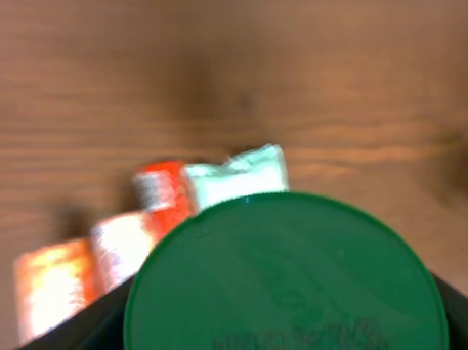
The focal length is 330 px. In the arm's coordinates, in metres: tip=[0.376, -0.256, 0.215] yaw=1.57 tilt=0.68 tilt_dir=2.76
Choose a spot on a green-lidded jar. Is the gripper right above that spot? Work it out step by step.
Green-lidded jar: at (282, 273)
Spot straight below the gripper: (273, 284)
Gap right in the picture: about -0.006 m (measured parallel to the ground, though from here the point appears right of the landing spot)
Gap up in the picture: about 0.007 m
Picture right, in the arm's axes = (cos(yaw), sin(yaw)) = (cos(1.57), sin(1.57)) = (0.001, 1.000)
Picture up, in the arm's axes = (-sin(yaw), cos(yaw)) = (-1.000, 0.001)
Move = gap right * picture right + gap up * picture up = -0.006 * (0.001, 1.000) + 0.007 * (-1.000, 0.001) = (-0.007, -0.006) m
Target = tip + move = (0.376, -0.256) + (-0.007, -0.006) = (0.369, -0.262) m
Length of the move = sqrt((-0.007)^2 + (-0.006)^2) = 0.009 m
Lined up (within 0.02 m)? 0.009 < 0.02, so yes
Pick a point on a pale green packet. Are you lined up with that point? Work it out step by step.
Pale green packet: at (250, 175)
Spot straight below the gripper: (273, 284)
Gap right in the picture: about 0.033 m (measured parallel to the ground, though from here the point appears left of the landing spot)
Gap up in the picture: about 0.058 m
Picture right, in the arm's axes = (cos(yaw), sin(yaw)) = (cos(1.57), sin(1.57)) = (0.001, 1.000)
Picture up, in the arm's axes = (-sin(yaw), cos(yaw)) = (-1.000, 0.001)
Move = gap right * picture right + gap up * picture up = 0.033 * (0.001, 1.000) + 0.058 * (-1.000, 0.001) = (-0.058, 0.033) m
Target = tip + move = (0.376, -0.256) + (-0.058, 0.033) = (0.318, -0.223) m
Length of the move = sqrt((-0.058)^2 + 0.033^2) = 0.067 m
Lined up (within 0.02 m)? 0.067 >= 0.02, so no
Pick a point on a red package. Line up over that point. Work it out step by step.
Red package: at (159, 179)
Spot straight below the gripper: (273, 284)
Gap right in the picture: about -0.043 m
Gap up in the picture: about 0.053 m
Picture right, in the arm's axes = (cos(yaw), sin(yaw)) = (cos(1.57), sin(1.57)) = (0.001, 1.000)
Picture up, in the arm's axes = (-sin(yaw), cos(yaw)) = (-1.000, 0.001)
Move = gap right * picture right + gap up * picture up = -0.043 * (0.001, 1.000) + 0.053 * (-1.000, 0.001) = (-0.053, -0.043) m
Target = tip + move = (0.376, -0.256) + (-0.053, -0.043) = (0.323, -0.299) m
Length of the move = sqrt((-0.053)^2 + (-0.043)^2) = 0.068 m
Lined up before the move (within 0.02 m)? 0.068 >= 0.02, so no
